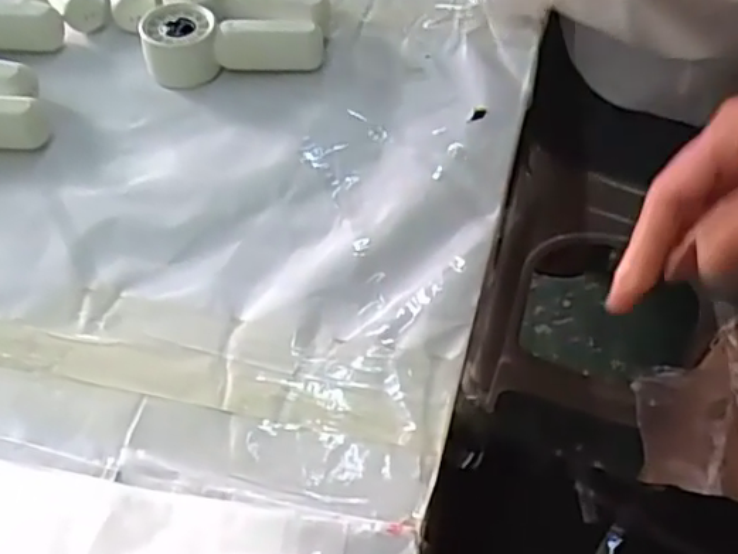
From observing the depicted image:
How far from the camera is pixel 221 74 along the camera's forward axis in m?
0.501

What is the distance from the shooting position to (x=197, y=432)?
35.2 centimetres

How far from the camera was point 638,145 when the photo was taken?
82.6 cm

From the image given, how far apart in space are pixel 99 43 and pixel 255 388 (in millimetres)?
301

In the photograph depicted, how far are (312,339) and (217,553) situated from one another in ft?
0.380

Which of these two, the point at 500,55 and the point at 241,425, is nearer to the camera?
the point at 241,425

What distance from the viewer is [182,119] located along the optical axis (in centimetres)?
47.9

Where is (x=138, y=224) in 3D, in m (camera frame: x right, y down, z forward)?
(-0.124, -0.028, 0.423)

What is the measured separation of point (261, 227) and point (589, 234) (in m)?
0.529

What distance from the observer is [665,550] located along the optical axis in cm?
45.1

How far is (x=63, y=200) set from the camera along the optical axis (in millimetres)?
434

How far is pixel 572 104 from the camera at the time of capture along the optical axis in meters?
0.801

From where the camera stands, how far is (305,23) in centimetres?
49.3

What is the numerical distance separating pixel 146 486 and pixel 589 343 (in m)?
1.038

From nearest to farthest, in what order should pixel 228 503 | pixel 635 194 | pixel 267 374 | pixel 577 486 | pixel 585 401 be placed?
pixel 228 503
pixel 267 374
pixel 577 486
pixel 635 194
pixel 585 401

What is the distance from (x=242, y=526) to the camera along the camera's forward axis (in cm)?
31.3

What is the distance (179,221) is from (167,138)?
0.071 meters

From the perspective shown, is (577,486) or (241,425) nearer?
(241,425)

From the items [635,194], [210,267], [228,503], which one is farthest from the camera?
[635,194]

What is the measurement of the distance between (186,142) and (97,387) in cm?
16.7

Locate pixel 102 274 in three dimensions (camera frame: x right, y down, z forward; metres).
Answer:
(-0.136, -0.001, 0.403)

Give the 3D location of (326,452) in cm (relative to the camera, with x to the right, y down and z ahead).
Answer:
(-1.8, 7.6, 34.4)
